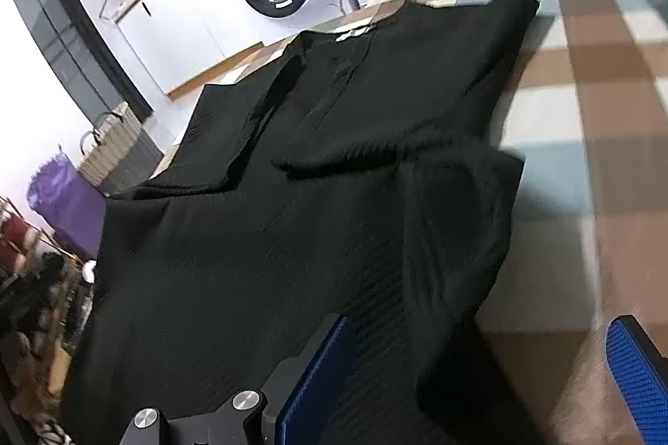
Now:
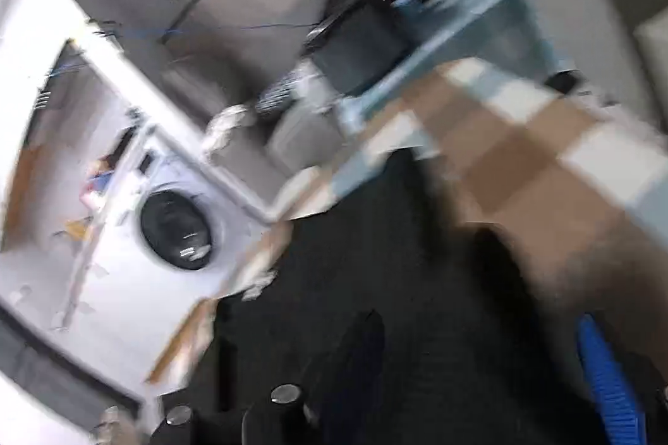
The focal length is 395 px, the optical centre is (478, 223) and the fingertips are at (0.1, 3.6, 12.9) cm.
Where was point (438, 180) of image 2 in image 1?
[545, 39]
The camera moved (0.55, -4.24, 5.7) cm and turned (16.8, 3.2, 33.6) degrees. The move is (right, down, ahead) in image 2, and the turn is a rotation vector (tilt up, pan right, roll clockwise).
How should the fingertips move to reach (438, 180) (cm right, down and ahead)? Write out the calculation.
Match in image 1: (545, 39)
Lens distortion: too large to triangulate
Depth ≈ 32.5 cm
Right of the camera = (x − centre x) × depth / focal length = (438 − 478) × 32.5 / 395 = -3.3 cm
Down from the camera = (y − centre y) × depth / focal length = (180 − 223) × 32.5 / 395 = -3.5 cm
From the fingertips = (right, down, depth) − fingertips = (-3.3, -3.5, 32.5) − (0.1, 3.6, 12.9) = (-3.4, -7.1, 19.6) cm
Between the fingers? no
